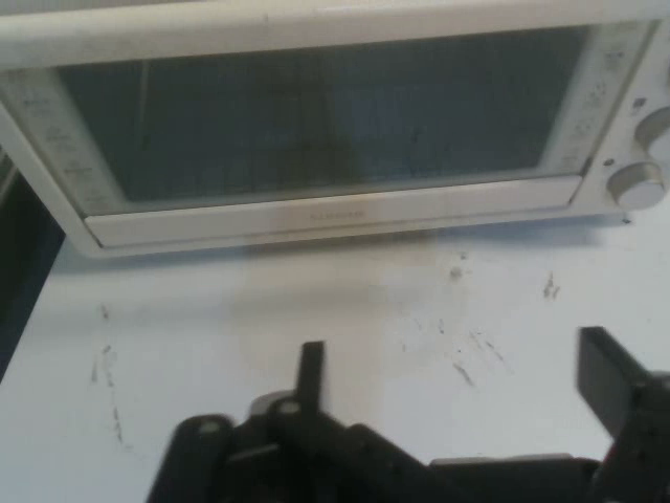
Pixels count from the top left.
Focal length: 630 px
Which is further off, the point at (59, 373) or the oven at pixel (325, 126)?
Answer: point at (59, 373)
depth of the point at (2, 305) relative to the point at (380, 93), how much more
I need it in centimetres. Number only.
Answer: 14
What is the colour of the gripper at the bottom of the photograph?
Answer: The gripper is black.
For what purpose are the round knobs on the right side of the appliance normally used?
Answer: They are normally used to adjust the settings of the appliance.
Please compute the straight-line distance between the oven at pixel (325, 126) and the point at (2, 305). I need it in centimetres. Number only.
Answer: 32
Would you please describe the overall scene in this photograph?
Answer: A countertop oven with a dark glass door and control knobs on its right side stands on a pale surface marked with dark scuffs. Parts of a black gripper are visible along the bottom edge of the photograph, out of focus.
